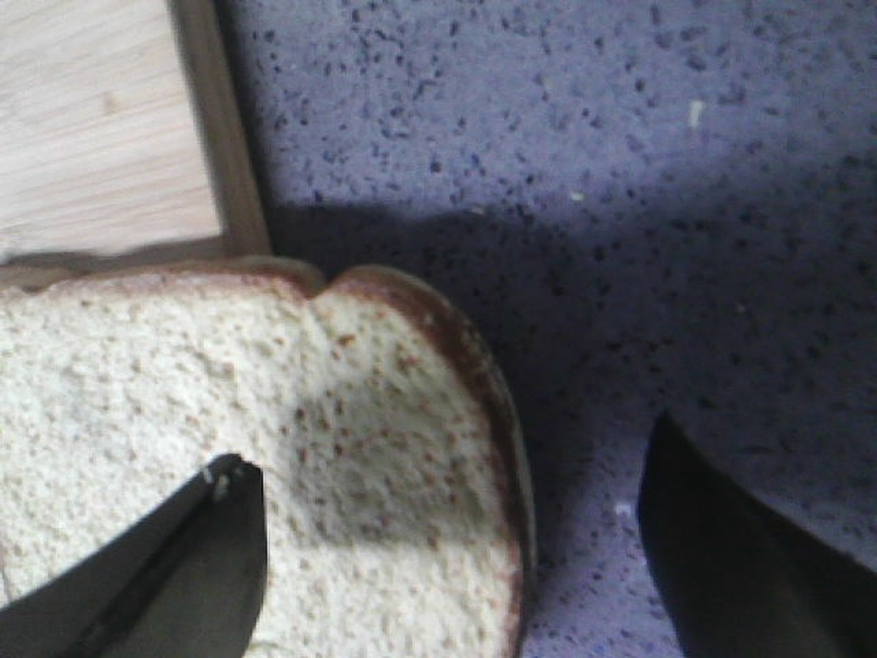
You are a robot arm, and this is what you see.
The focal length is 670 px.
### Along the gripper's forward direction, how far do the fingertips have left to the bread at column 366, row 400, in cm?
1.5 cm

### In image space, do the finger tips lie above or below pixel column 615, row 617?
above

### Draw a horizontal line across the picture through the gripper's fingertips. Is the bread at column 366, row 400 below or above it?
above

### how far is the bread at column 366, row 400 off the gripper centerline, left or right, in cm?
left by 1.6 cm

